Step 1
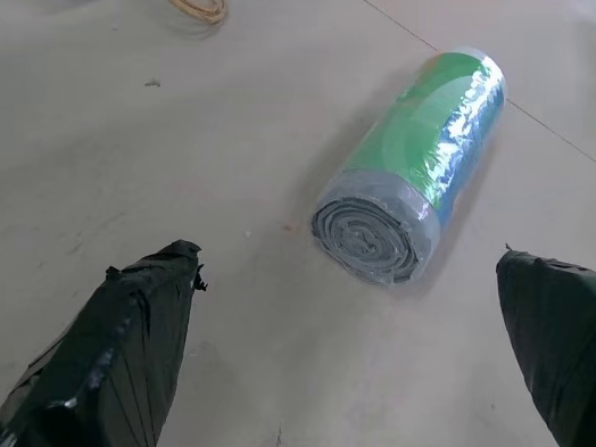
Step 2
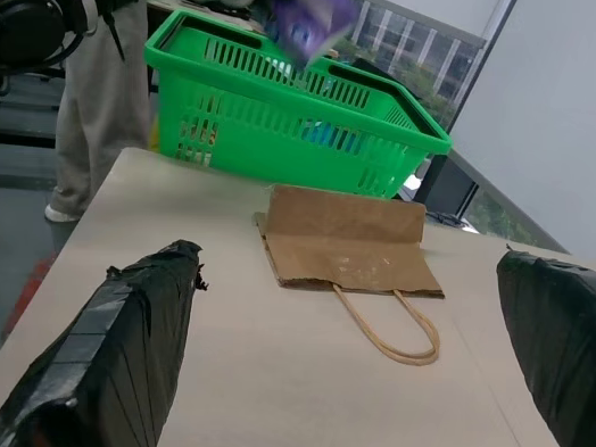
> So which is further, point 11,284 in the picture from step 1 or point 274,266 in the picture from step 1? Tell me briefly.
Point 274,266 in the picture from step 1 lies farther out.
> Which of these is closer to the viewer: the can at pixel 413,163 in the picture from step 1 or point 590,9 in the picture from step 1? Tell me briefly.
Going with the can at pixel 413,163 in the picture from step 1.
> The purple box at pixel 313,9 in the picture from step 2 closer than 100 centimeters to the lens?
yes
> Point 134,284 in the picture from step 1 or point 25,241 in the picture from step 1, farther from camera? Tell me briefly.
Point 25,241 in the picture from step 1 is the more distant one.
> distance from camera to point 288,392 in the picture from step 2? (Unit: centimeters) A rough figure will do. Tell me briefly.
It's about 30 centimeters away.
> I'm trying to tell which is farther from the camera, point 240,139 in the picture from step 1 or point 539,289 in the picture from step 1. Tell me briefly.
Point 240,139 in the picture from step 1 is the more distant one.
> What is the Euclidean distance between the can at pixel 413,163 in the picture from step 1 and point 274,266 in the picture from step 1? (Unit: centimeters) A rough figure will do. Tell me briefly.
approx 7 centimeters
